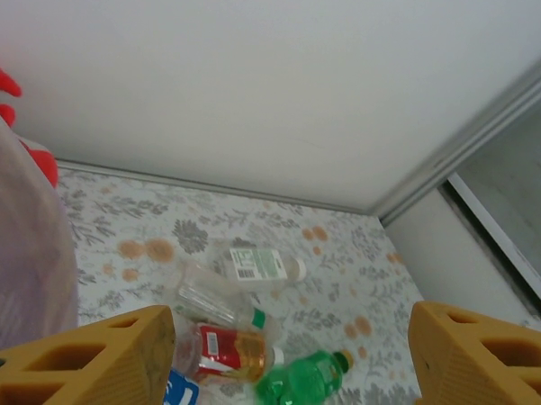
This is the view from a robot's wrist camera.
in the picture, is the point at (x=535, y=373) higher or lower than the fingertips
Lower

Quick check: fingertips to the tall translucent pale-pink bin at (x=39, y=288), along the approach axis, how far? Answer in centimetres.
2.3 centimetres

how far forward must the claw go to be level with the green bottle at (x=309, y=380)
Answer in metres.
0.224 metres

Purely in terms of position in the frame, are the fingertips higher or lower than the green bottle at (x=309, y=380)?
Higher

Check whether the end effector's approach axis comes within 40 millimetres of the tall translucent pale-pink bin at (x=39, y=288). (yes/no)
No

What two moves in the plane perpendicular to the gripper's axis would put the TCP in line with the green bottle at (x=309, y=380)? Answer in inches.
Right by 1.0 inches and down by 13.0 inches

